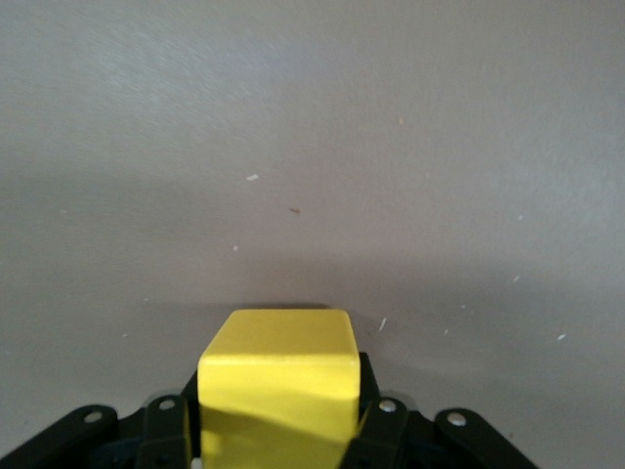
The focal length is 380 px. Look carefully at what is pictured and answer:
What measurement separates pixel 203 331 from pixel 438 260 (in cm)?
11.2

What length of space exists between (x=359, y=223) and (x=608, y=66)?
0.122 m

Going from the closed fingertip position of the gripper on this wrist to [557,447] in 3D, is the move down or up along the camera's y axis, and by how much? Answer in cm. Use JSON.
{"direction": "down", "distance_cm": 4.1}

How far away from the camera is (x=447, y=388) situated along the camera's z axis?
0.578 feet

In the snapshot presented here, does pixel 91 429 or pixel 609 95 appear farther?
pixel 609 95

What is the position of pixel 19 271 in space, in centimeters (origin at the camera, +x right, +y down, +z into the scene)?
(-13.7, 1.6, 17.3)

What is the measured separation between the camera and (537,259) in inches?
6.60

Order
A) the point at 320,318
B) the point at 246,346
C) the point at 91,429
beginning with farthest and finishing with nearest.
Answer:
the point at 320,318
the point at 246,346
the point at 91,429

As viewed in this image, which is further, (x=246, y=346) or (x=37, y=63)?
(x=37, y=63)

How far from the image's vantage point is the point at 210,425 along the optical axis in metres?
0.119

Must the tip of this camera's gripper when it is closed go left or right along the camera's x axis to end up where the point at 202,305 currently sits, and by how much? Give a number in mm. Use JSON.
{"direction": "left", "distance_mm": 41}

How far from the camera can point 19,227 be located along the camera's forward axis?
0.559 ft

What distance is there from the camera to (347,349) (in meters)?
0.127

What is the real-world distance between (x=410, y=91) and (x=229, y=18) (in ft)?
0.269

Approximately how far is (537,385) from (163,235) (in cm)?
18.6

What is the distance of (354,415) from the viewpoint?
0.395ft

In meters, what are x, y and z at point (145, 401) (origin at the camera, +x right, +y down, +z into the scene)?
(-0.081, 0.079, 0.180)

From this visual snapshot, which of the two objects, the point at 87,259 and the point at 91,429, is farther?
the point at 87,259

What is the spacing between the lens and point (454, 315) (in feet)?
0.563

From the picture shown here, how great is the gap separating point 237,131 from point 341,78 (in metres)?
0.050

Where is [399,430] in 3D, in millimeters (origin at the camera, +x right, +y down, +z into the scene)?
(23, 53, 103)

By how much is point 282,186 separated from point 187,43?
0.237 ft

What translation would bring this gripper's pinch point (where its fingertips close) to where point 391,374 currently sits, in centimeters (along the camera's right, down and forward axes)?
(4.6, 0.5, 1.2)

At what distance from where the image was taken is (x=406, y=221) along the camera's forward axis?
167 millimetres

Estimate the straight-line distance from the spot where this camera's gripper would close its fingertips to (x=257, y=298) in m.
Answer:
0.036

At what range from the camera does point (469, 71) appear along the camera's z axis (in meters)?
0.158

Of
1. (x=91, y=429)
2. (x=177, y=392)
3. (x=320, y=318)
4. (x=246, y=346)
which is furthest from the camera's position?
(x=177, y=392)
